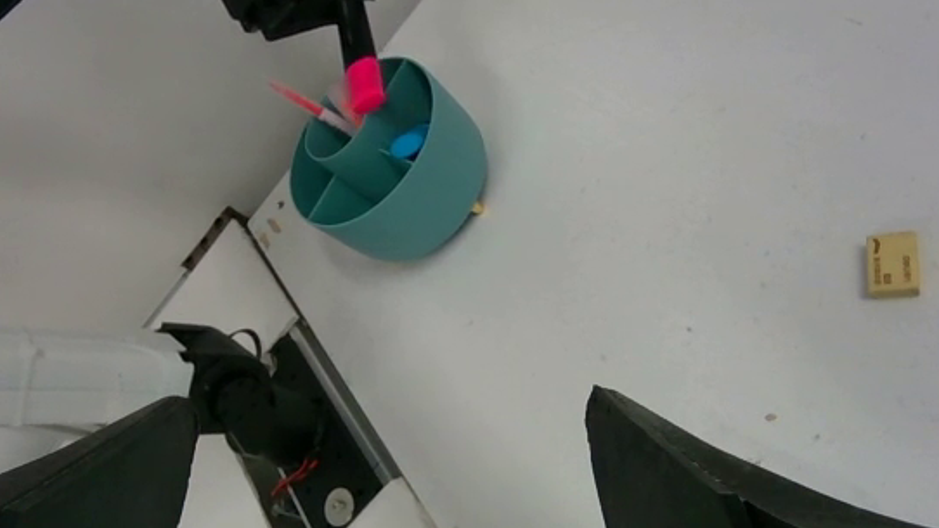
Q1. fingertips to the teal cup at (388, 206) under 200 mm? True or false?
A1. false

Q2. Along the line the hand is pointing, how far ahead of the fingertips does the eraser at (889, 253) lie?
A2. roughly 17.3 cm

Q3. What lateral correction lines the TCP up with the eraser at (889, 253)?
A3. 25.7 cm right

